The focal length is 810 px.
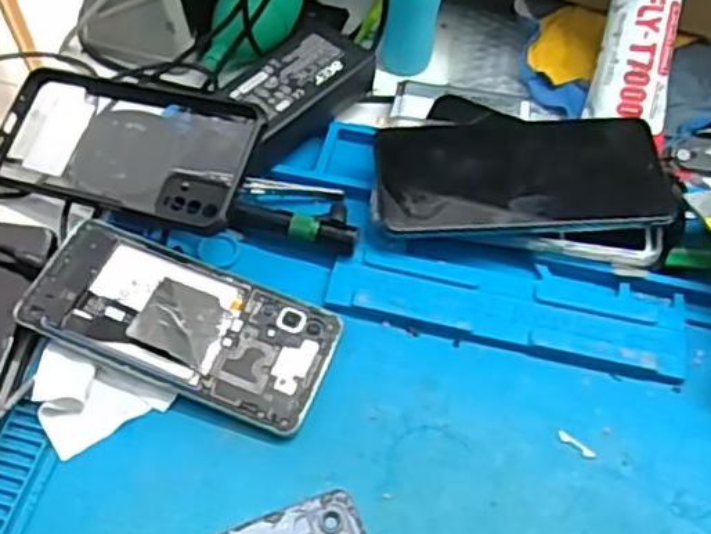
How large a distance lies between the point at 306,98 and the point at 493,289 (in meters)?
0.156

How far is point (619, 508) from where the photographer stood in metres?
0.385

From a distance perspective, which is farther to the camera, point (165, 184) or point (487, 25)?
point (487, 25)

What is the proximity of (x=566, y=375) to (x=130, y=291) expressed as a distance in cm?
23.2

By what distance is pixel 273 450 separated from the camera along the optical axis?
387 millimetres

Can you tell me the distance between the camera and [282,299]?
42.9 centimetres

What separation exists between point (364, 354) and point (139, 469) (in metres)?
0.127

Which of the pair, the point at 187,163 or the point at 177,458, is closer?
the point at 177,458

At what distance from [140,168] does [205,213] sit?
54mm

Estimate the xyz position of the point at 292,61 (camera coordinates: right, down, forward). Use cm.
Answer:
(-3.9, -12.6, 49.7)

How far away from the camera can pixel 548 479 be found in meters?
0.392

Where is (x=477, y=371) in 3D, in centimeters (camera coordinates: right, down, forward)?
(6.3, 5.4, 42.3)

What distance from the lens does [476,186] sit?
0.458m

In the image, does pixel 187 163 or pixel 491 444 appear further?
pixel 187 163

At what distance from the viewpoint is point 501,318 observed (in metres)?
0.434

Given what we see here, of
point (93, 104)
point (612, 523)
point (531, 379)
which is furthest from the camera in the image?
point (93, 104)

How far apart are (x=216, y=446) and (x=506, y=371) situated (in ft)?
0.505

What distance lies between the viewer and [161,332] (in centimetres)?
40.0

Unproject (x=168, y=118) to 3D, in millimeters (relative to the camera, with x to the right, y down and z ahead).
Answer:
(-110, -87, 470)

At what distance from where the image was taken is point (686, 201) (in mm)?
462

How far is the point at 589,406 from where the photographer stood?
413 millimetres

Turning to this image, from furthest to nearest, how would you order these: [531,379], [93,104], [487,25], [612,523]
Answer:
[487,25] → [93,104] → [531,379] → [612,523]

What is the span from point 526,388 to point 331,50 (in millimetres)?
237
